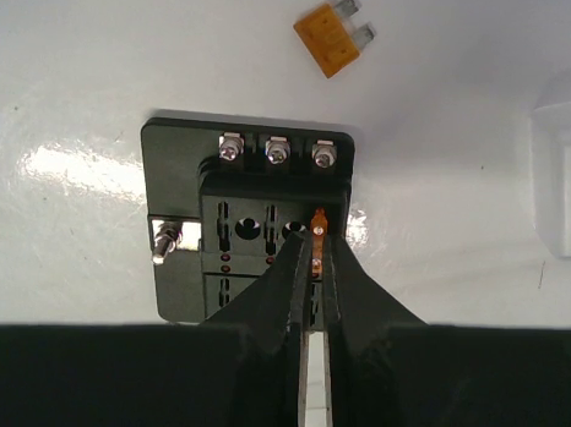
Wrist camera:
(1) Point to a thin orange fuse, then give the depth in centimeters.
Solution: (x=320, y=226), 15 cm
(2) Which is further into the scene, point (x=382, y=253) or point (x=117, y=87)? Tell me briefly.
Solution: Point (x=382, y=253), I'd say.
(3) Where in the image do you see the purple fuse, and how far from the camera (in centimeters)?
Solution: I don't see a purple fuse.
(4) What is the Euclidean distance between point (x=402, y=213) and the fuse box at (x=244, y=219)? Tell me briefly.
Solution: ~6 cm
(5) Next: point (x=177, y=173) or the loose orange fuse, which is closer to the camera? Answer in a sentence.
Solution: The closer one is the loose orange fuse.
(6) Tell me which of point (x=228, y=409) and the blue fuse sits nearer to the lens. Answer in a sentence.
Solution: I can't answer that: there isn't a blue fuse in the photo.
